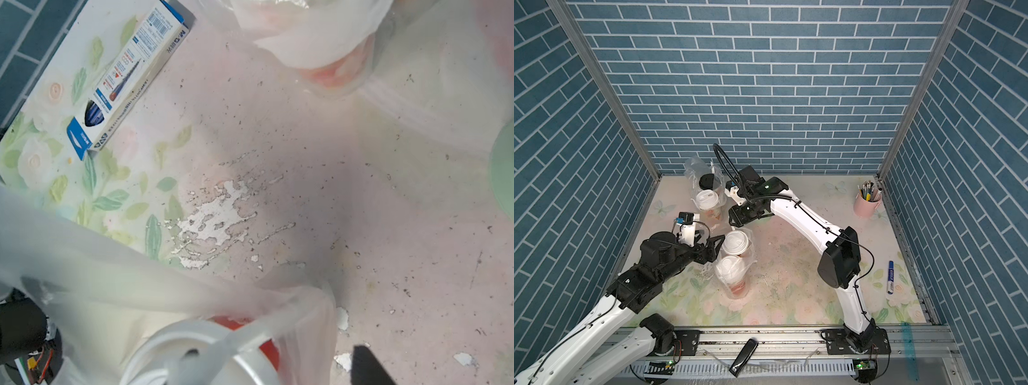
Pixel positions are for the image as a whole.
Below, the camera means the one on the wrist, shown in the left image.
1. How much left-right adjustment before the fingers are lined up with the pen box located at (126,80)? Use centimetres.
For the pen box located at (126,80): 17.2 centimeters left.
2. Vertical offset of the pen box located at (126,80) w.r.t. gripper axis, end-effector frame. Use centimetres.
Nudge it 3.2 centimeters up.
